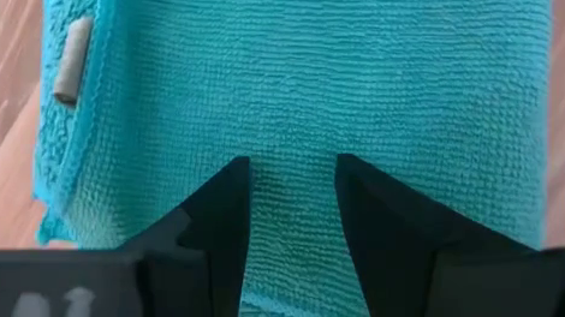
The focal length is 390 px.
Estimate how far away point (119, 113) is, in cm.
12.2
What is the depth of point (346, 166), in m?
0.097
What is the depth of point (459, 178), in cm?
10.2
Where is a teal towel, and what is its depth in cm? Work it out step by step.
Position in the image: (321, 21)
Edge pixels: (41, 100), (546, 100)
Size in pixels = 546 - 41 = 505 px
True size ~ 14.7 cm
Depth = focal length * true size / size in pixels = 390 * 14.7 / 505 = 11.4 cm
